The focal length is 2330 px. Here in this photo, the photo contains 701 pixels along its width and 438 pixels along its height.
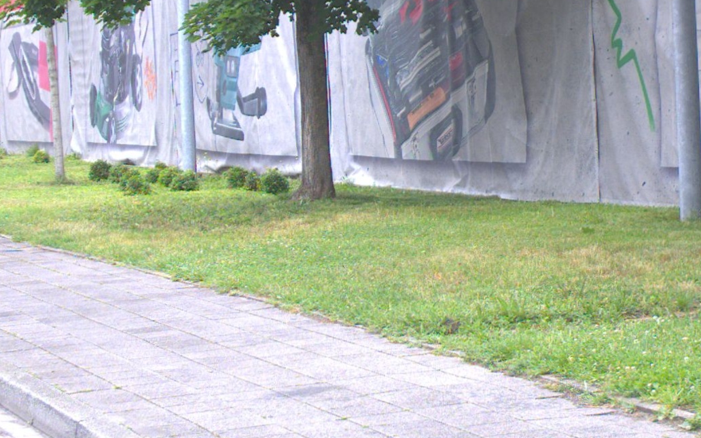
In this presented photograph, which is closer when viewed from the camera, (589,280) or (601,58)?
(589,280)

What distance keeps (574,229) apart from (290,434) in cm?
954

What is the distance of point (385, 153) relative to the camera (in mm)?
29576

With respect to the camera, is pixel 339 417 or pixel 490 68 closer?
pixel 339 417

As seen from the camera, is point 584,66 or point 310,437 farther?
point 584,66

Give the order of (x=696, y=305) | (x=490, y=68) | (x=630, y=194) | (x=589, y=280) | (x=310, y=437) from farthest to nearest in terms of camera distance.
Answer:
(x=490, y=68)
(x=630, y=194)
(x=589, y=280)
(x=696, y=305)
(x=310, y=437)

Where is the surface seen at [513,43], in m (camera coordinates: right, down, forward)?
(1.76, -1.88, 25.07)

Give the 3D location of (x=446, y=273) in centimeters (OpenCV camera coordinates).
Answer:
(67, 37, 1607)

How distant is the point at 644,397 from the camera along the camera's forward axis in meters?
10.3

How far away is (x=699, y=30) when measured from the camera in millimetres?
19236

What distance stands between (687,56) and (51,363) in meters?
9.45

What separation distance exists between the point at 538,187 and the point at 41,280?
7.31 m

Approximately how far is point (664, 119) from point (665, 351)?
1096 cm

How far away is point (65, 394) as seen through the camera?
1207 centimetres

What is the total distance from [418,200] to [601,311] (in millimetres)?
11543

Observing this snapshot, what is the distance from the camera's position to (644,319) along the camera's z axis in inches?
529

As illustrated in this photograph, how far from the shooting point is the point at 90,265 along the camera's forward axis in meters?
20.5

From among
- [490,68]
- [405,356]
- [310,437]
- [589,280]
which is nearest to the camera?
[310,437]

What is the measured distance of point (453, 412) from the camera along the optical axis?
10520 millimetres

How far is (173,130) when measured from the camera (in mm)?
40255

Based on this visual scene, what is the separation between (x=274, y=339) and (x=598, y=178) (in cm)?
987

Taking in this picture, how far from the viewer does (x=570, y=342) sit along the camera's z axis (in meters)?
12.1

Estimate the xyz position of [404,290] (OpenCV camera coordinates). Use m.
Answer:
(0.36, 0.47, 15.28)
